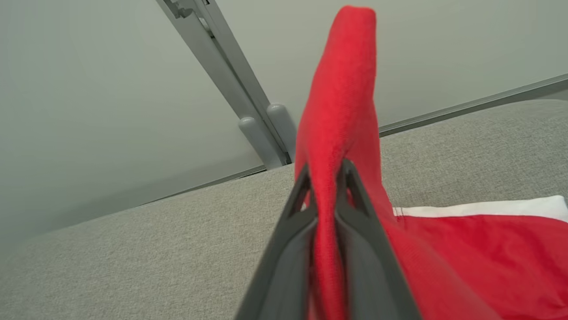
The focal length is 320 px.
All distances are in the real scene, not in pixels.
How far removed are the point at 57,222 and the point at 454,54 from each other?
926 millimetres

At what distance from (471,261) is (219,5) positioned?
42.4 cm

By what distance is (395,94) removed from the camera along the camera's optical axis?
59.8 cm

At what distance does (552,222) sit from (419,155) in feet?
0.449

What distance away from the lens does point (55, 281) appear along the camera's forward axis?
382 millimetres

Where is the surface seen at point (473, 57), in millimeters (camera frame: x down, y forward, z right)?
(-189, 548, 351)

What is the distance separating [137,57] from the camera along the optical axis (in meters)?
0.490

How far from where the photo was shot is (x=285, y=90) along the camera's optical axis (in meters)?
0.568

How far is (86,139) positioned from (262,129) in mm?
314

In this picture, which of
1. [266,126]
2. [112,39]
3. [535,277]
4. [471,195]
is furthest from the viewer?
[266,126]

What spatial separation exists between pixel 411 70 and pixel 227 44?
0.327m

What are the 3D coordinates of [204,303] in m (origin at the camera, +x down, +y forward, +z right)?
(0.124, 0.293, -0.068)

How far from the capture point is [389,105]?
620mm

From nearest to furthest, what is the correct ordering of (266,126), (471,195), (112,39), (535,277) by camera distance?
(535,277), (471,195), (112,39), (266,126)

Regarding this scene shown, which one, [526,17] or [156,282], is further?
[526,17]

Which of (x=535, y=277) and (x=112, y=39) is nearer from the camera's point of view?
(x=535, y=277)

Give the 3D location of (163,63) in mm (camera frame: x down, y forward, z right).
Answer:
(-148, 503, -183)

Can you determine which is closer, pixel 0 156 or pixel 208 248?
pixel 208 248

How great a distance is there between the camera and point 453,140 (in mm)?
328

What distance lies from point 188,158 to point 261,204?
0.377m

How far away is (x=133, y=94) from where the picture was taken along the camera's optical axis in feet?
1.778

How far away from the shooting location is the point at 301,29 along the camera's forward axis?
1.570 ft

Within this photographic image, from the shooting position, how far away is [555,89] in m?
0.658
